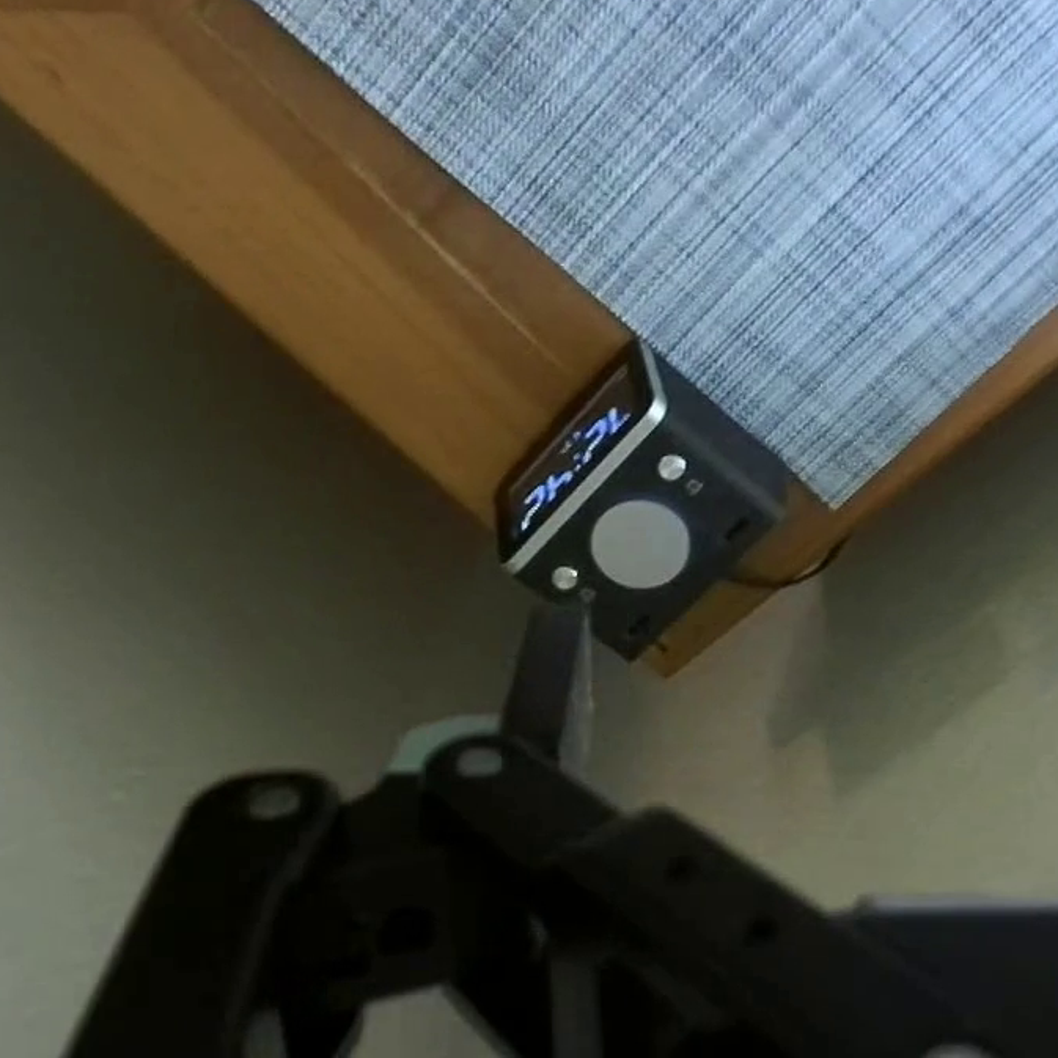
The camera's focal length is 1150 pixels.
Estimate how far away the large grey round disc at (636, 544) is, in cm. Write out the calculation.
Real size ~ 4.0 cm
Endpoints: (590, 544), (690, 544)
Size in pixels = 690 - 590 = 100 px
Depth = focal length * real size / size in pixels = 1150 * 4.0 / 100 = 46.0 cm
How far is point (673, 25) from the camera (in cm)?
43.7
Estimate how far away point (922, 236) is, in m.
0.469
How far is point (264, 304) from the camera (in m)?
0.486
